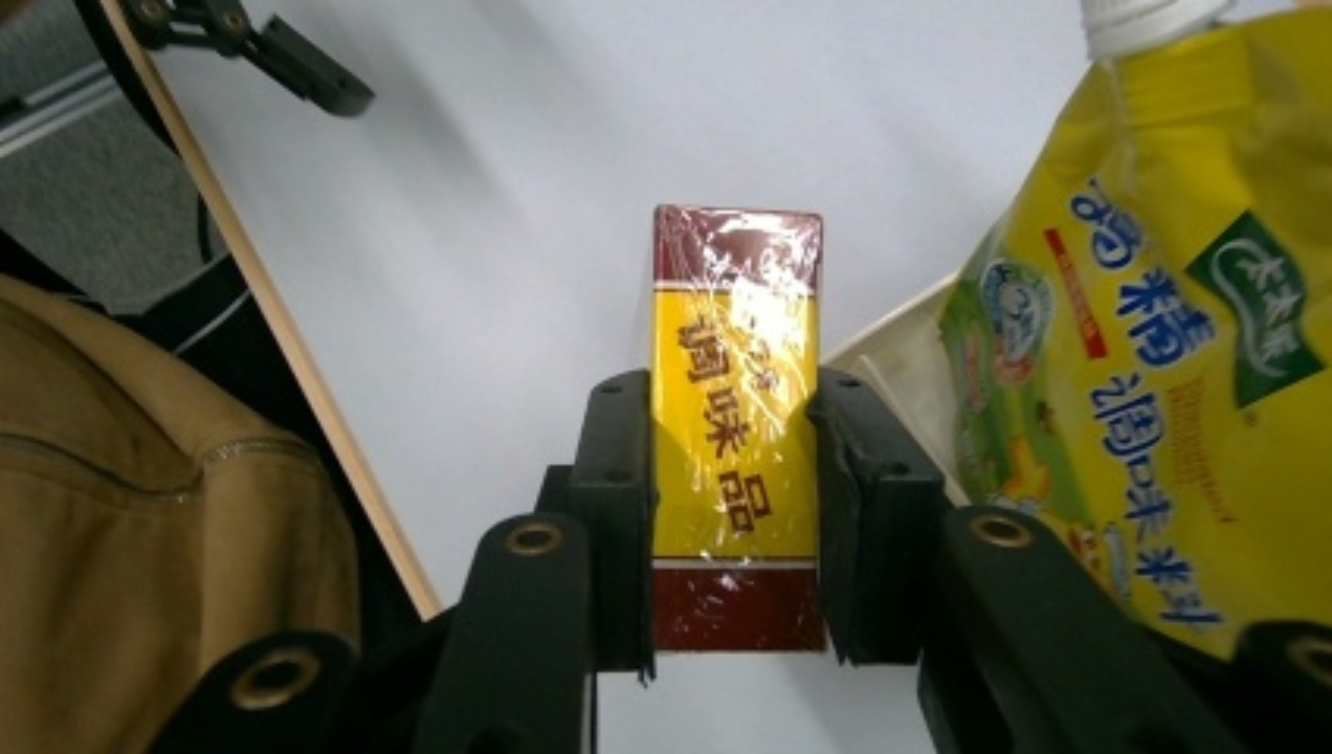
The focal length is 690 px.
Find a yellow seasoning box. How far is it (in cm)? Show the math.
Pixel: (736, 259)
Edge pixels: (736, 212), (736, 648)
Span in pixels = 648 − 212 = 436 px
Real span ≈ 6.5 cm
Distance = focal length × real span / span in pixels = 690 × 6.5 / 436 = 10.3 cm
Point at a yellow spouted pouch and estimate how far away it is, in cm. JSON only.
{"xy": [1138, 312], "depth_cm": 15.6}
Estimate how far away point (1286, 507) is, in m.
0.119
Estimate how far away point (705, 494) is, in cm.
10.0
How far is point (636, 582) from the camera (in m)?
0.075
